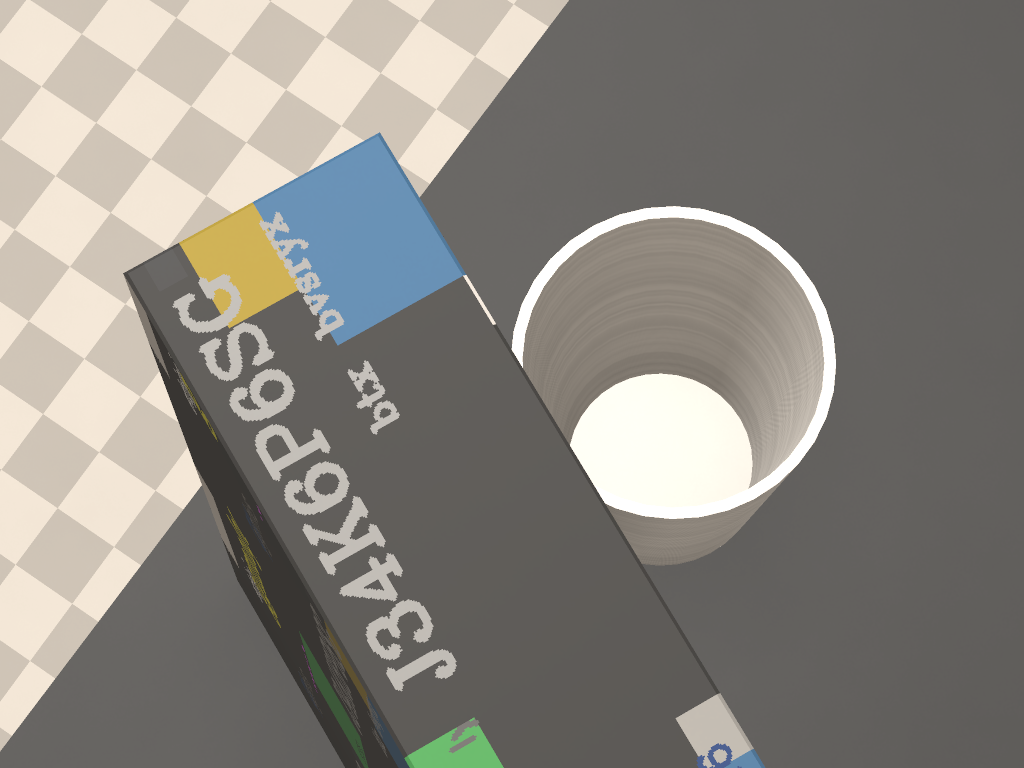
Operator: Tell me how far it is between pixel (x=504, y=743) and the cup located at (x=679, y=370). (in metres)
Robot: 0.326 metres
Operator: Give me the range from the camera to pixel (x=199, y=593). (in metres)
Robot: 1.019 metres
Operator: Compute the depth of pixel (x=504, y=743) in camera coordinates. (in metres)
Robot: 0.713 metres
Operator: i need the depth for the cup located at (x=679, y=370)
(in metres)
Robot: 1.027 metres
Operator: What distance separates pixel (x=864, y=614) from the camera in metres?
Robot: 1.016 metres
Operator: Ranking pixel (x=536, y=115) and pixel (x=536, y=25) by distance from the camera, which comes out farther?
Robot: pixel (x=536, y=25)
